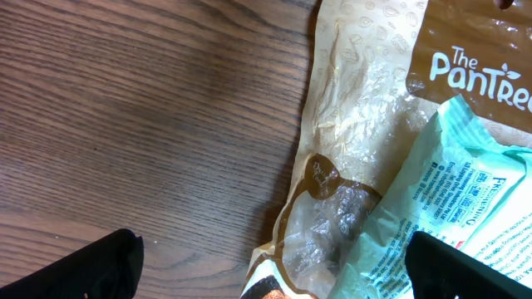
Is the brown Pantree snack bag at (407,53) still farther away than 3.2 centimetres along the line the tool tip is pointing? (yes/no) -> yes
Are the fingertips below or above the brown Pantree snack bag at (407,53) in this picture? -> below
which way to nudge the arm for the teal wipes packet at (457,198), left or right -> right
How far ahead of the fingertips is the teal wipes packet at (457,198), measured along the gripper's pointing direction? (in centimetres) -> 0.8 centimetres
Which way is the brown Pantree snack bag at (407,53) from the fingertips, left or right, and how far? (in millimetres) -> right by 60 millimetres
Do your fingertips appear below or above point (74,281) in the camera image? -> above
